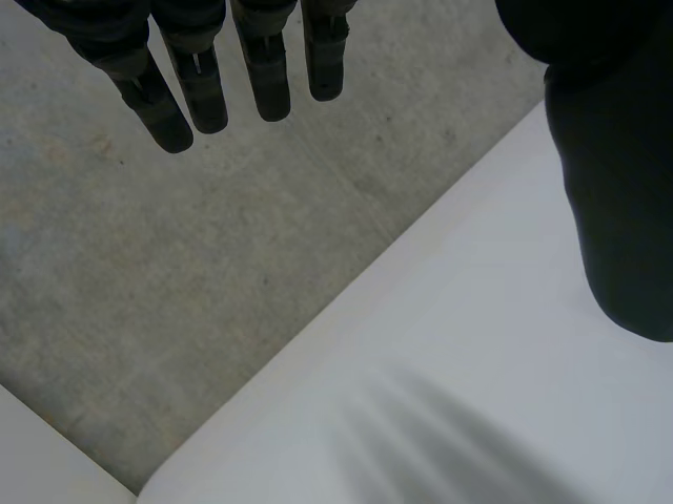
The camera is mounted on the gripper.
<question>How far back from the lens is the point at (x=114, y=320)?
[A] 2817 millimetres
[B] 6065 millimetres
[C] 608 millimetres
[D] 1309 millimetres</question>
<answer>C</answer>
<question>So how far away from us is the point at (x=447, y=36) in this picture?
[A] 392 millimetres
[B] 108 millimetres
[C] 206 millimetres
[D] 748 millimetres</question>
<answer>D</answer>
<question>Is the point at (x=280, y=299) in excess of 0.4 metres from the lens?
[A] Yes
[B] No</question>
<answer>A</answer>
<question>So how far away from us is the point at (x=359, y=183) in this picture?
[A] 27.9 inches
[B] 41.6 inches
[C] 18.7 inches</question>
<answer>A</answer>
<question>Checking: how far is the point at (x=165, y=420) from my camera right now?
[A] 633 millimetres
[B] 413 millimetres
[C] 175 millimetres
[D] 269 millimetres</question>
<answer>A</answer>
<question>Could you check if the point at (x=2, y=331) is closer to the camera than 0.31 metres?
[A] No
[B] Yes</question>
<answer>A</answer>
